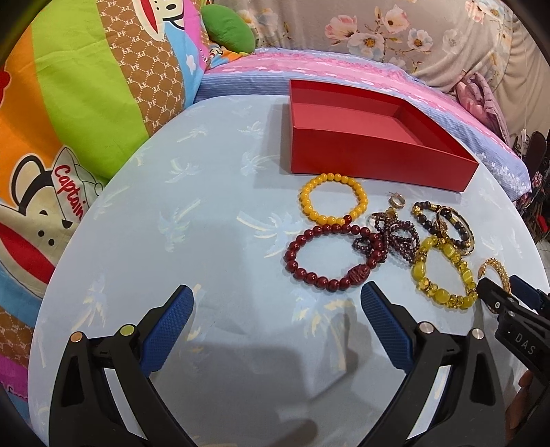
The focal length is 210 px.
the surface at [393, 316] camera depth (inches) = 2.9
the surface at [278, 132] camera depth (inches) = 10.5
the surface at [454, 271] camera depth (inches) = 5.2
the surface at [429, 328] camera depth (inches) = 2.4
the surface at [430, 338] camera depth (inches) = 2.1
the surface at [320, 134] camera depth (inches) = 6.5
